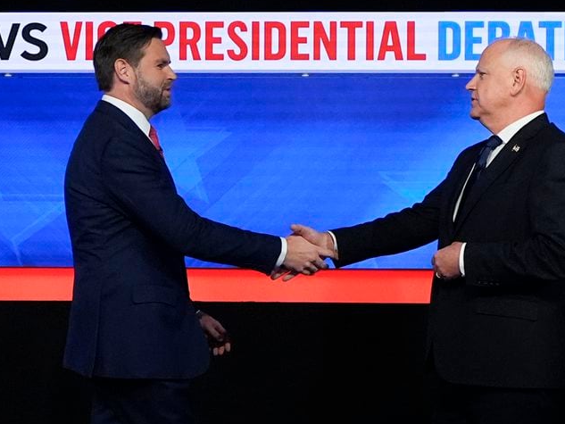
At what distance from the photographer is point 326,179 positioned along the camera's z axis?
11714 millimetres

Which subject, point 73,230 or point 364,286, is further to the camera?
point 364,286

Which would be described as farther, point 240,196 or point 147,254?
point 240,196

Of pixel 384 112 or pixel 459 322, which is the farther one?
pixel 384 112

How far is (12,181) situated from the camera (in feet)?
38.5

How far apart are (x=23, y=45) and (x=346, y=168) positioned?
6.14 feet

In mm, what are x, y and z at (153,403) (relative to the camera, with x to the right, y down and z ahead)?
(-306, 454, 5151)

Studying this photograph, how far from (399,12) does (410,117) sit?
87 cm

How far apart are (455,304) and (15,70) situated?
21.4ft

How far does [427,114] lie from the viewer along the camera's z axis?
11613 mm

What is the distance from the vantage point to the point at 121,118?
5.27 metres

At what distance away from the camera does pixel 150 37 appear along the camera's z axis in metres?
5.49

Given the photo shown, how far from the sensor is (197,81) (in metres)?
11.6

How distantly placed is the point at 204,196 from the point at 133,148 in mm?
6525

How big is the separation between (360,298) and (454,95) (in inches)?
53.9

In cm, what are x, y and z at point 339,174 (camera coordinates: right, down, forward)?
(31, -20, 1171)

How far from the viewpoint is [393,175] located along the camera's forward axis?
11663 mm

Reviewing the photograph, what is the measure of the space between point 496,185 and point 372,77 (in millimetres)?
6447

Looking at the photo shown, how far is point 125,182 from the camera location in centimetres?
510

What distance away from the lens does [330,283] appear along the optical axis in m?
11.2

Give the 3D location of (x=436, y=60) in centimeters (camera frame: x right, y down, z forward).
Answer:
(79, -78, 1105)
